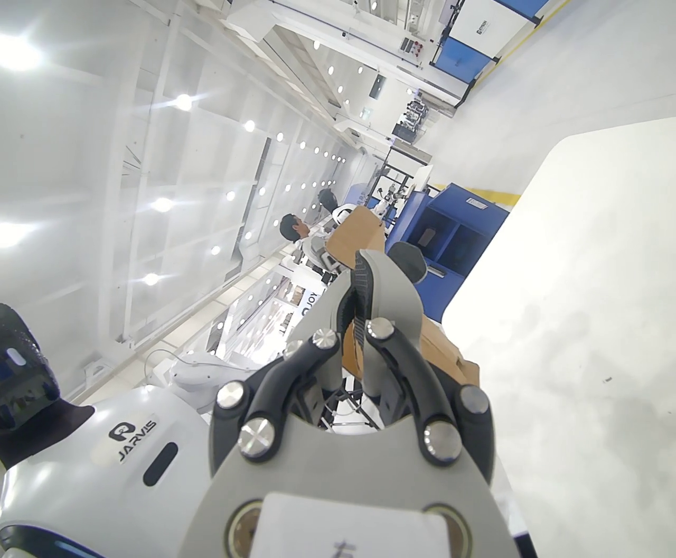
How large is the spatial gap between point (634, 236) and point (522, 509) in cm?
41.5

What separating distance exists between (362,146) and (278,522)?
7717 mm

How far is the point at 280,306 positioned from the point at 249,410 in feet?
23.009

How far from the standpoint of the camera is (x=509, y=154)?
242.2 centimetres

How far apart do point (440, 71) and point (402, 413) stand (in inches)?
255.10

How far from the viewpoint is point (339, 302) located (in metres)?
0.107

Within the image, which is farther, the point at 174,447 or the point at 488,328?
the point at 488,328

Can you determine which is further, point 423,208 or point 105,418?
point 423,208

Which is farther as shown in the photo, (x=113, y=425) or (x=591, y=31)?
(x=591, y=31)

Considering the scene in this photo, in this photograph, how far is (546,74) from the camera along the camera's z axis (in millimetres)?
2374

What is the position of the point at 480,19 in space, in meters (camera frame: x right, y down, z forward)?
(1.944, -3.662, 3.522)

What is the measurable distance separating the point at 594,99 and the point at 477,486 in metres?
2.519

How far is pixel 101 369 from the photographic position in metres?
3.443

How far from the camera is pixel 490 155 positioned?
2.873 meters

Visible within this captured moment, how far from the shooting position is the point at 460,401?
0.232 feet

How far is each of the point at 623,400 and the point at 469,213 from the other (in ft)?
3.382

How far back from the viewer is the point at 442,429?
2.36 inches

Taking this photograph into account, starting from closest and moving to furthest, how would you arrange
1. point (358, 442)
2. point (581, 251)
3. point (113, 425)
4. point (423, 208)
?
point (358, 442), point (113, 425), point (581, 251), point (423, 208)

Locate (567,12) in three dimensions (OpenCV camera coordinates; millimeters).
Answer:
(2360, -2756, 2450)

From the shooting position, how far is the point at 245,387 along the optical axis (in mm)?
75

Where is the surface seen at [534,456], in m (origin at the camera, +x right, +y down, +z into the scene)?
(0.262, 0.269, 0.342)

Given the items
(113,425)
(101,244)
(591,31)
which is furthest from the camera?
(101,244)

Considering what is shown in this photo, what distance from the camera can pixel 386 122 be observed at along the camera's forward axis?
6.617 metres
